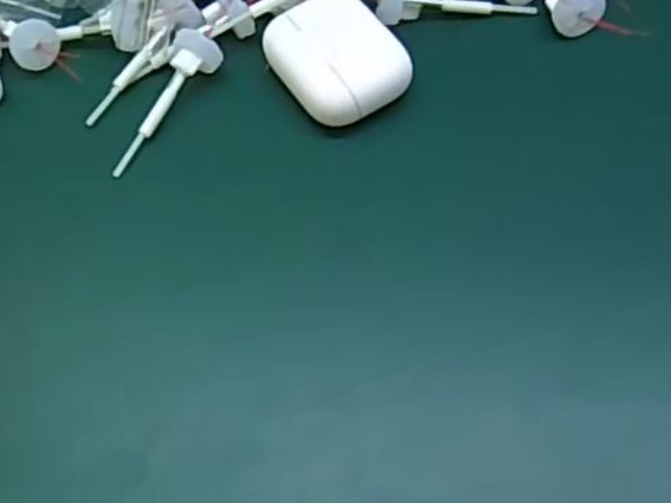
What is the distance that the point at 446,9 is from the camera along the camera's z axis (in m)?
0.336

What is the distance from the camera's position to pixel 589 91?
32.8cm

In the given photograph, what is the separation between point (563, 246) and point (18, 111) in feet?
0.775

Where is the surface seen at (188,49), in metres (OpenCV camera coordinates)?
(-0.060, -0.082, 0.318)

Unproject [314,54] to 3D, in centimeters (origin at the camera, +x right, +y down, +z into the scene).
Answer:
(-0.8, -7.7, 30.5)

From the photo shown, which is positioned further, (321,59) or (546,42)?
(546,42)

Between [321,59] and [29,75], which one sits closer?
[321,59]

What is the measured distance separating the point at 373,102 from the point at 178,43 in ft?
0.277

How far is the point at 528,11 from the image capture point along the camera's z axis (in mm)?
338

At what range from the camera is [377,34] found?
0.315 metres

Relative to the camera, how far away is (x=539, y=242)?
0.326m

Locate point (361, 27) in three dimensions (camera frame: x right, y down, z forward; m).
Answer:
(0.011, -0.090, 0.316)

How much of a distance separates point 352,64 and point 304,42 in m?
0.022

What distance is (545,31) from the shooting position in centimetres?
33.6

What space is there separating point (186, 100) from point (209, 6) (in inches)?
1.67

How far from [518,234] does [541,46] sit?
0.081m

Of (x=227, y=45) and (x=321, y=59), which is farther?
(x=227, y=45)

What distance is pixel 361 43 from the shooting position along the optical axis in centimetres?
31.0

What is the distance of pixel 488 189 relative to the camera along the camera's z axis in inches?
12.78

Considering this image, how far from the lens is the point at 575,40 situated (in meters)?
0.334

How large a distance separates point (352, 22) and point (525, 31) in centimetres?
7.7
